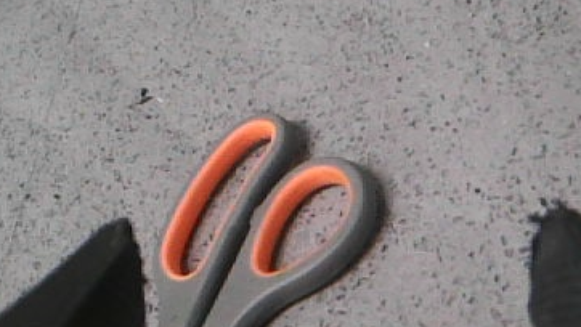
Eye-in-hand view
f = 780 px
I need the distance from the fingertips to the scissors. In m, please. Number only.

0.154

